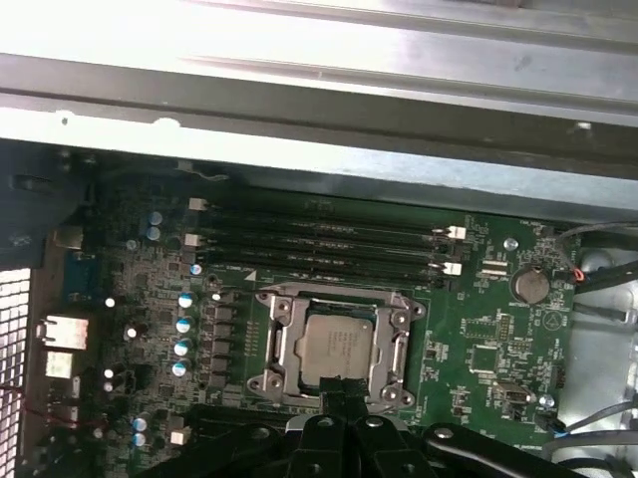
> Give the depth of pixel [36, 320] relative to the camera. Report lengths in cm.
20.9 cm
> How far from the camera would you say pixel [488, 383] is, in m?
0.247 m
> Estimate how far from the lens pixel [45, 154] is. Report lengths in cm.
16.1 cm
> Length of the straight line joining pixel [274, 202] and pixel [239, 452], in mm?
164 mm
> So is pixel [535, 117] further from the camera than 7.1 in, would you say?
nope
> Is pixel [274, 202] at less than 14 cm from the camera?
nope
